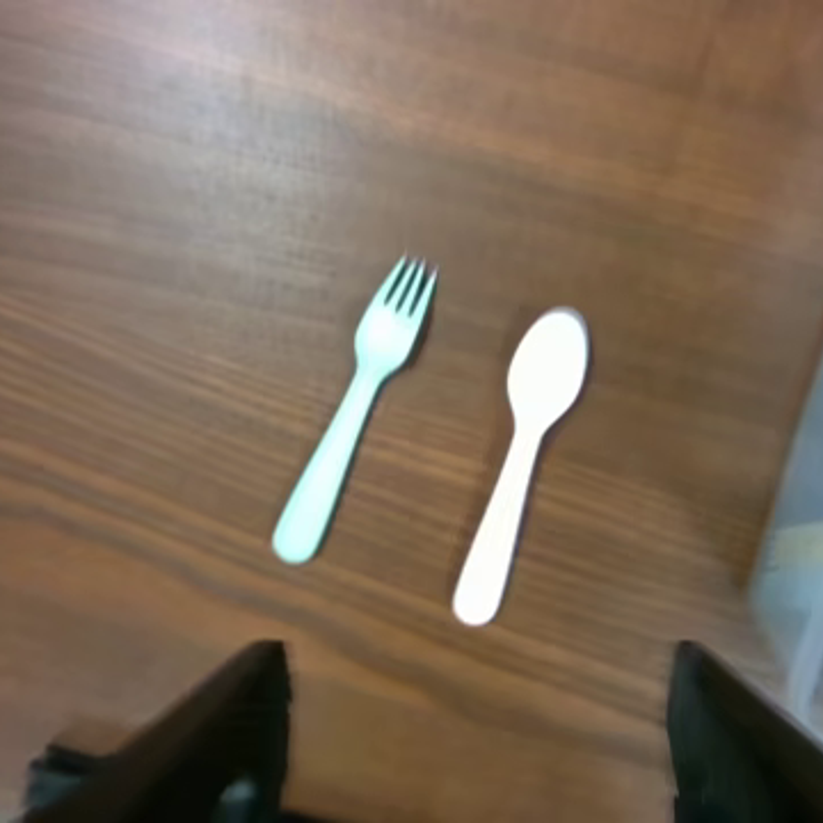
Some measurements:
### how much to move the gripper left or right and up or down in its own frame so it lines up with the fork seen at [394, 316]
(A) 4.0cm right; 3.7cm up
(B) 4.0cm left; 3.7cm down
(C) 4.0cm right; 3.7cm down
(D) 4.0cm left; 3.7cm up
(B)

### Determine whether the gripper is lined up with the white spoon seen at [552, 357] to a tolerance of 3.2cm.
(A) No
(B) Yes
(A)

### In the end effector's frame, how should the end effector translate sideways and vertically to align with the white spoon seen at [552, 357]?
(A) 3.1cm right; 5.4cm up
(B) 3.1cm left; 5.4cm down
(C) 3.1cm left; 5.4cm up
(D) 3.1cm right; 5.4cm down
(D)

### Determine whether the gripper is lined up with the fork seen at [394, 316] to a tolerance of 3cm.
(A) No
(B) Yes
(A)

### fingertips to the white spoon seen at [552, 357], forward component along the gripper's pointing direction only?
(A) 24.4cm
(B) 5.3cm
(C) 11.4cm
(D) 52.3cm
(A)

